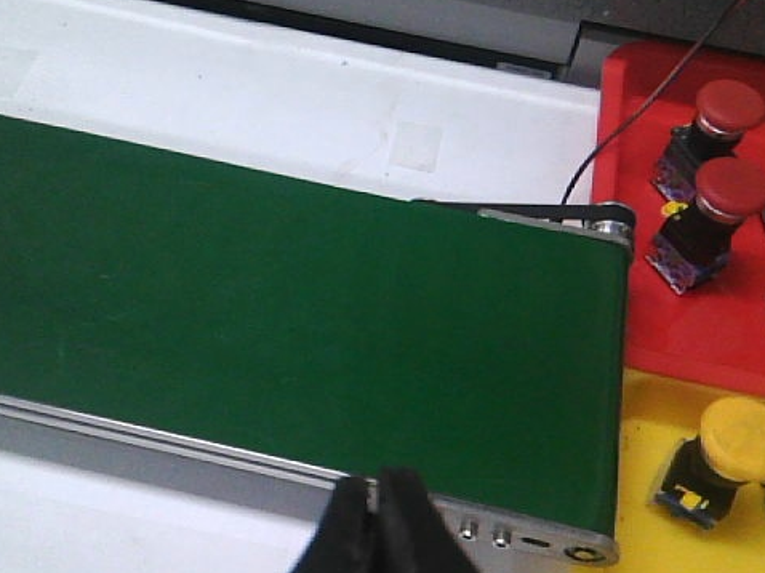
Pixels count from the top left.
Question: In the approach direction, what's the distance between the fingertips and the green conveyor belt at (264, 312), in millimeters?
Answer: 239 mm.

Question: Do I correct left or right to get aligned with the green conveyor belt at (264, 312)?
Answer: Left.

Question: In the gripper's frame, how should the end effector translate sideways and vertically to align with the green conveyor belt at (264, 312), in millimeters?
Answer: Left by 53 mm; down by 52 mm.

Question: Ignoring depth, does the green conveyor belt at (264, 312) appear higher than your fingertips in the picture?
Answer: Yes.

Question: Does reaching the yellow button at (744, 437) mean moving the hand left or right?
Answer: Right.

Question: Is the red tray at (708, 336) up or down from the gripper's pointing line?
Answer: Down.

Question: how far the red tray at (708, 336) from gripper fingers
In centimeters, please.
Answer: 37.7 cm.

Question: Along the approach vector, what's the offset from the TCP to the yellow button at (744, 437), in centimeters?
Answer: 19.4 cm.

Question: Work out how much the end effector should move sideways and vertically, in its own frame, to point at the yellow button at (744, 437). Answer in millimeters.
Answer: Right by 150 mm; down by 90 mm.

